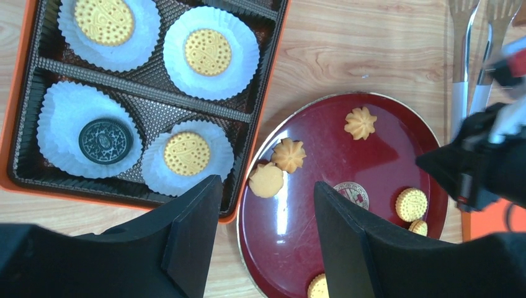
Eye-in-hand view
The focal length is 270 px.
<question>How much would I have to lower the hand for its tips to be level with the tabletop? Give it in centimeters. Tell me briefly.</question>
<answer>The tips are 16.9 cm up.</answer>
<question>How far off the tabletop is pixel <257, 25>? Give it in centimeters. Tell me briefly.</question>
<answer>It's 2.6 cm up.</answer>
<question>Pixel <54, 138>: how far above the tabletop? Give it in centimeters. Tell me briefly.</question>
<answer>Its height is 1.9 cm.</answer>
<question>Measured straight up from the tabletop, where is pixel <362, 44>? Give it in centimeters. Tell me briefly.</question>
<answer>Its height is 0.0 cm.</answer>
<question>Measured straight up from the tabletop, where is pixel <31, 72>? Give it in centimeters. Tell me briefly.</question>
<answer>Its height is 4.6 cm.</answer>
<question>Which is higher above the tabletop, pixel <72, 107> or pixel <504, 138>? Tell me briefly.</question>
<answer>It's pixel <504, 138>.</answer>
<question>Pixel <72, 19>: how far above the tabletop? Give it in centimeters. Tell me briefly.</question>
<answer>It's 2.1 cm up.</answer>
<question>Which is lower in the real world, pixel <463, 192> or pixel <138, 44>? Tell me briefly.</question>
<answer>It's pixel <138, 44>.</answer>
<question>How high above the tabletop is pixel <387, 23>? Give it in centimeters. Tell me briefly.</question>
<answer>It's 0.0 cm up.</answer>
